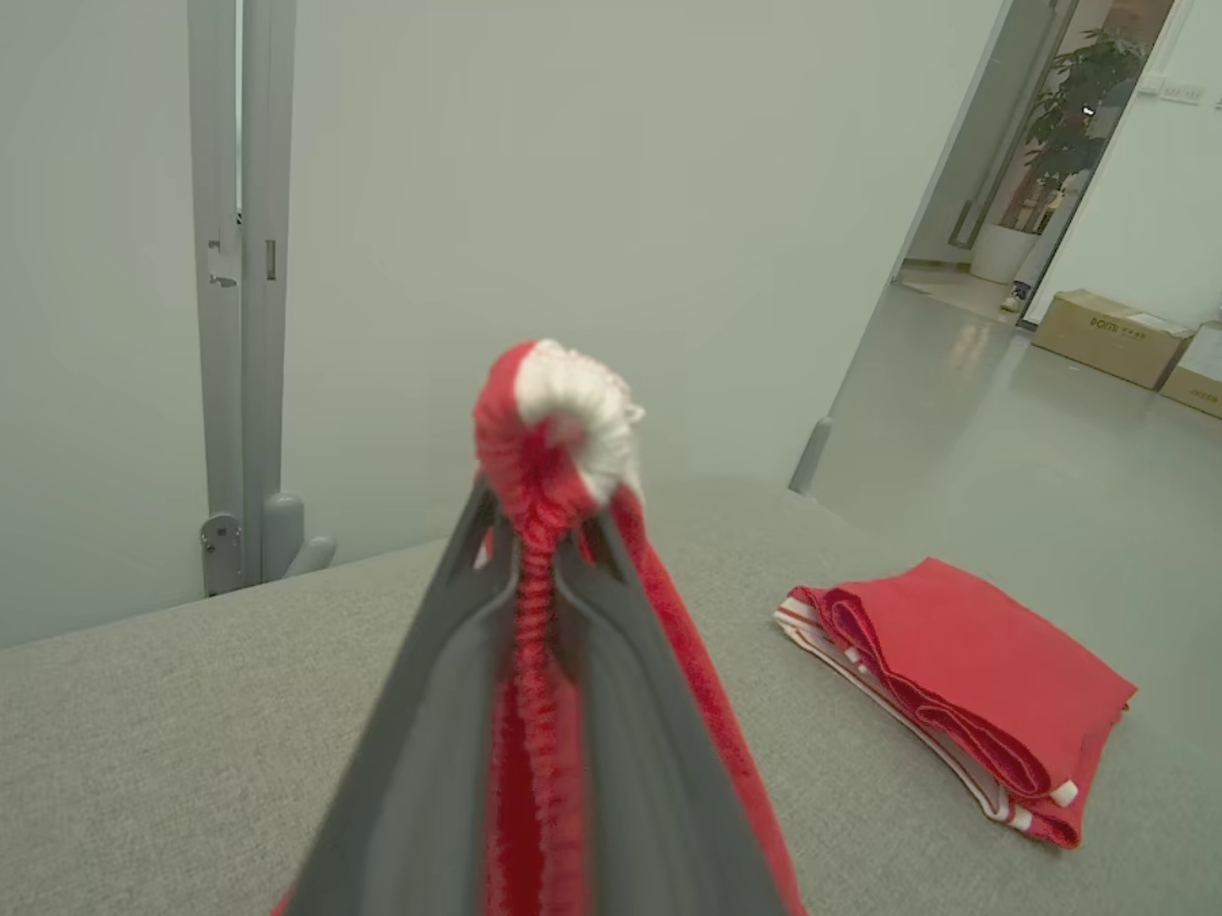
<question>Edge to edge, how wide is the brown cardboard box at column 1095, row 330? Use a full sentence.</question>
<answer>The real width of the brown cardboard box at column 1095, row 330 is roughly 1.0 ft.</answer>
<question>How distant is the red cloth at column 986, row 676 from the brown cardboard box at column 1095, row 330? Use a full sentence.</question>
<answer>The straight-line distance between the brown cardboard box at column 1095, row 330 and the red cloth at column 986, row 676 is 11.6 ft.</answer>
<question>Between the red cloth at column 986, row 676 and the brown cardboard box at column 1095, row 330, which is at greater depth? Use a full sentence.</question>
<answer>Of the red cloth at column 986, row 676 and the brown cardboard box at column 1095, row 330, the more distant from the viewpoint is the brown cardboard box.</answer>
